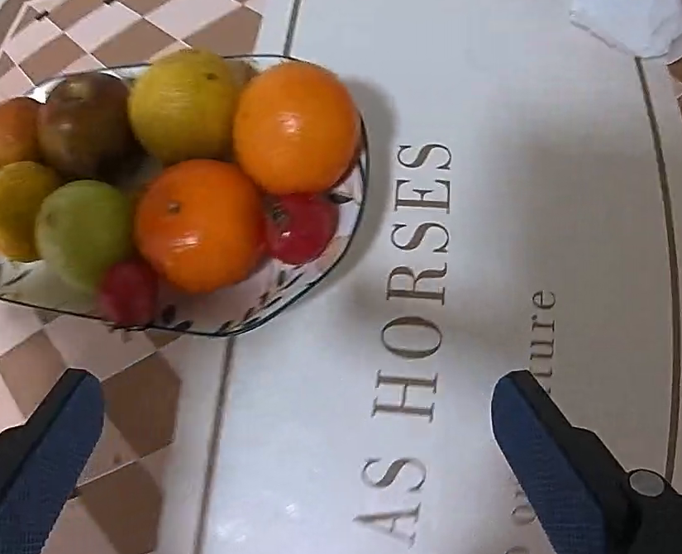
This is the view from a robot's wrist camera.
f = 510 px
**What depth does the camera see the point at (261, 297) at? No need to be exact.**
~9 inches

**What depth does the camera see the point at (568, 317) at? No need to be exact.**
~9 inches

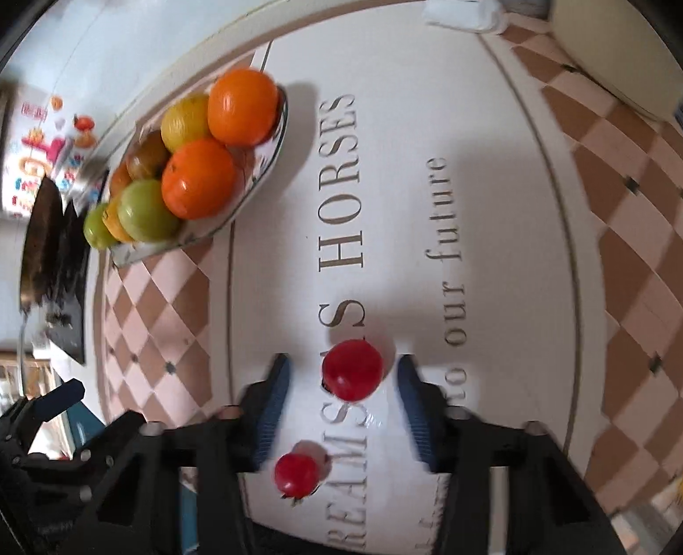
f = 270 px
**What depth does the camera see the point at (273, 458) at? No need to be exact.**
~6 inches

**What depth does the camera see the point at (285, 172) at? No need to be exact.**
~7 inches

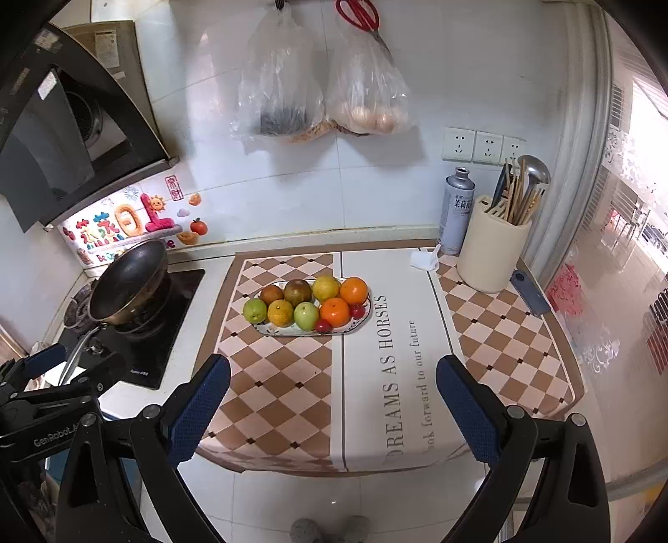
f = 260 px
**What depth does the camera see the point at (518, 189) at? No need to be exact.**
~16 inches

**What depth does the camera see the point at (217, 299) at? No need to be exact.**
~26 inches

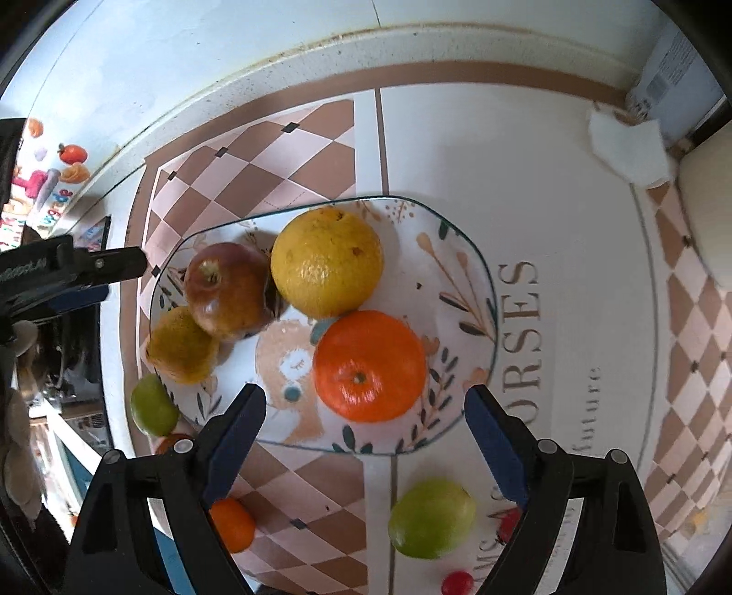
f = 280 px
**What depth does the camera see the point at (556, 395) at? No need to be exact.**
~6 inches

**What depth does the camera see the point at (591, 270) at? No need to be exact.**
~6 inches

